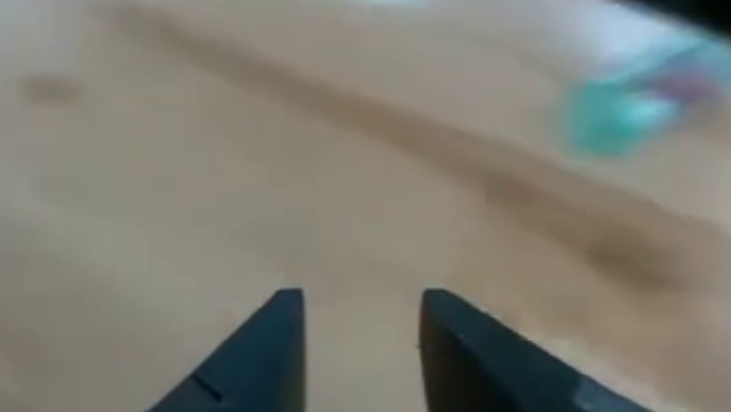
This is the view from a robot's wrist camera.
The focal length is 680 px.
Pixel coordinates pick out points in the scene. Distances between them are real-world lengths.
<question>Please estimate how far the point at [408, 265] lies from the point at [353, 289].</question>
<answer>1.6 cm</answer>
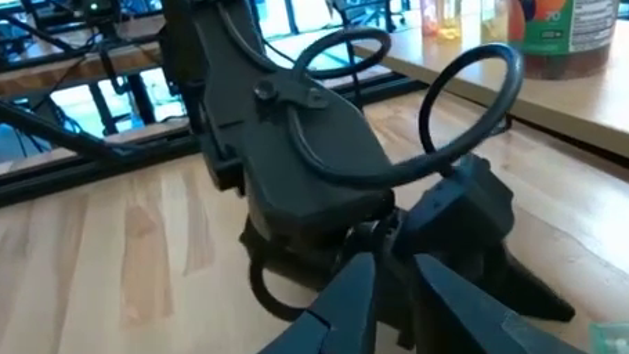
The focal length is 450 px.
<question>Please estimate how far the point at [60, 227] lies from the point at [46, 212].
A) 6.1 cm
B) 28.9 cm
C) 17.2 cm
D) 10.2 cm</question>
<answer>A)</answer>
